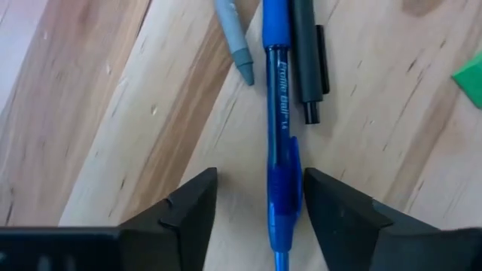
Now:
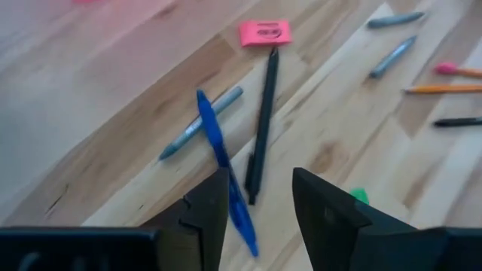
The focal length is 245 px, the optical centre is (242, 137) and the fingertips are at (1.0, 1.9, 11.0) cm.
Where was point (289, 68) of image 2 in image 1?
out of view
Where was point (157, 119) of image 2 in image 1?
[86, 36]
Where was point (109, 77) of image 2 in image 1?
out of view
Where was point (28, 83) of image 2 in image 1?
out of view
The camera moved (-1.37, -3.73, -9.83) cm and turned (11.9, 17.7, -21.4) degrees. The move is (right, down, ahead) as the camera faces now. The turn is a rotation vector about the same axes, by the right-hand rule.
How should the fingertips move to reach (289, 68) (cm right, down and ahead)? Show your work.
In image 1: out of view, so can't triangulate
Estimated depth ≈ 23.5 cm
Right of the camera = (x − centre x) × depth / focal length = (289 − 242) × 23.5 / 245 = 4.5 cm
Down from the camera = (y − centre y) × depth / focal length = (68 − 137) × 23.5 / 245 = -6.6 cm
From the fingertips = (right, down, depth) − fingertips = (4.5, -6.6, 23.5) − (1.0, 1.9, 11.0) = (3.5, -8.5, 12.5) cm
If I closed now, would that point be between the fingertips? no
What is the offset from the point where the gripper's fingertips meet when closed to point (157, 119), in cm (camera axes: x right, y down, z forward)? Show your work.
In image 1: (86, 36)
Lens distortion: small
Without the rotation = (86, 36) rotated by (-11.9, -17.7, 21.4) degrees = (28, 2)
Shift in x = 28 − 157 = -129 px
Pixels from centre = 28 − 242 = -214 px
Depth = (focal length × move right − pixels from centre × move ahead) / shift = (245 × (-1.37) − (-214) × (-9.83)) / (-129) = (-335.65 − 2103.62) / (-129) = -2439.27 / (-129) = 18.9 cm
Right of the camera = (x − centre x) × depth / focal length = (157 − 242) × 18.9 / 245 = -6.6 cm
Down from the camera = (y − centre y) × depth / focal length = (119 − 137) × 18.9 / 245 = -1.4 cm
From the fingertips = (right, down, depth) − fingertips = (-6.6, -1.4, 18.9) − (1.0, 1.9, 11.0) = (-7.6, -3.3, 7.9) cm
If I closed now, would that point be between the fingertips? no
